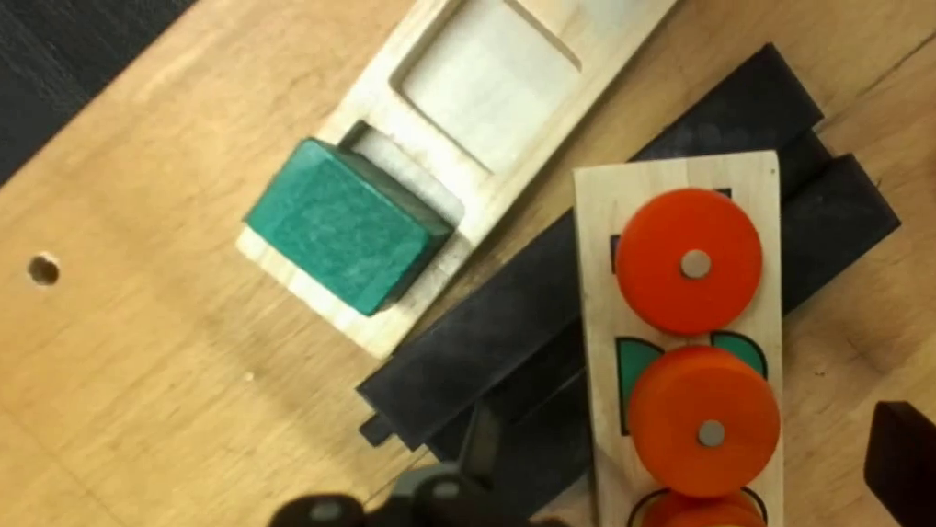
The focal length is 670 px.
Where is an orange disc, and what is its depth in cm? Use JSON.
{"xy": [690, 246], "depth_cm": 16.7}
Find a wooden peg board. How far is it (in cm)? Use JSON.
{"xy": [490, 72], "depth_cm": 19.7}
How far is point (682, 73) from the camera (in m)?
0.20
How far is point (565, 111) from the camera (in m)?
0.19
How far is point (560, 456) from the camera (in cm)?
20.1
